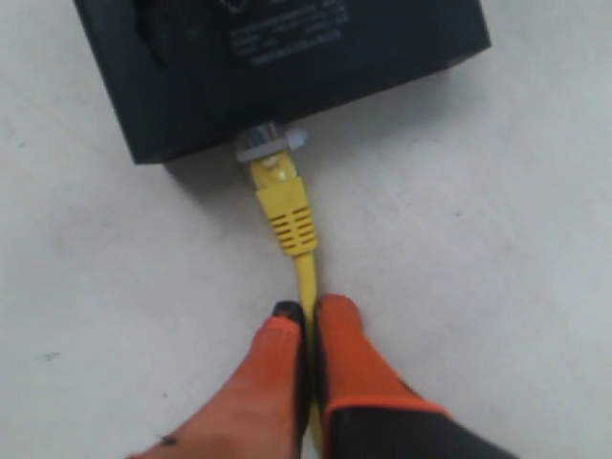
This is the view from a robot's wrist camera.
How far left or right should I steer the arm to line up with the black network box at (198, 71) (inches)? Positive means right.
-0.9
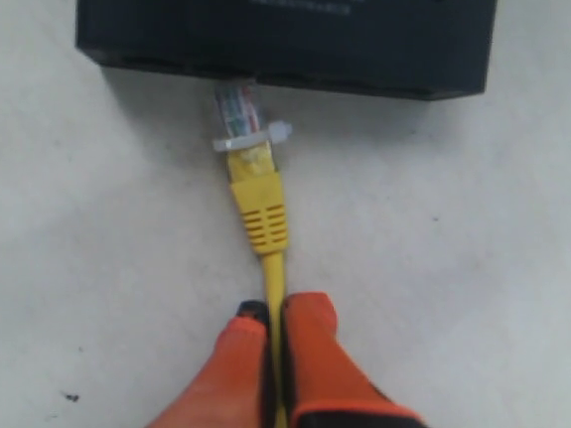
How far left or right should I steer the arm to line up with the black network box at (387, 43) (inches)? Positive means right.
0.9
